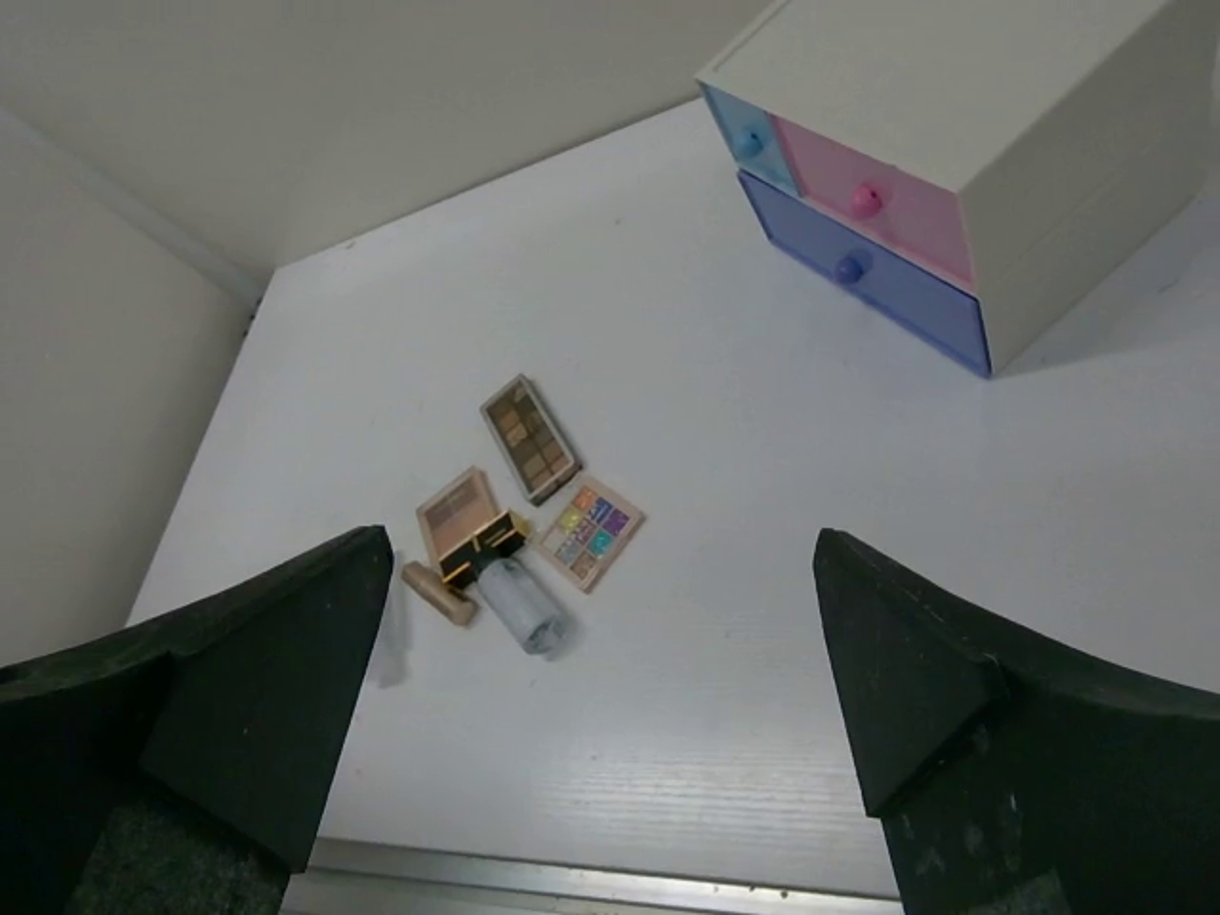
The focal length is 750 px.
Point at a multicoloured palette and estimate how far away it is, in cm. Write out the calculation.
Position in the image: (593, 532)
Endpoints: (558, 569), (619, 495)
Apparent span = sqrt((619 - 558)**2 + (569 - 495)**2) = 96 px
Physical span ~ 7.0 cm
Depth = focal length * physical span / apparent span = 750 * 7.0 / 96 = 54.7 cm
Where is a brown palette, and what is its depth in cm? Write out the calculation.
Position in the image: (528, 435)
Endpoints: (504, 453), (555, 426)
Apparent span = sqrt((555 - 504)**2 + (453 - 426)**2) = 58 px
Physical span ~ 5.1 cm
Depth = focal length * physical span / apparent span = 750 * 5.1 / 58 = 65.9 cm
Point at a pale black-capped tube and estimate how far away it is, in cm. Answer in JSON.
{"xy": [525, 597], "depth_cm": 51.2}
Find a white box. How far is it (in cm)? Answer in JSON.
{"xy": [935, 172], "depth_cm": 36.3}
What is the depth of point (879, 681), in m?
0.112
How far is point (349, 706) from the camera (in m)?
0.132
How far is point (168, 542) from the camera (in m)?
0.839
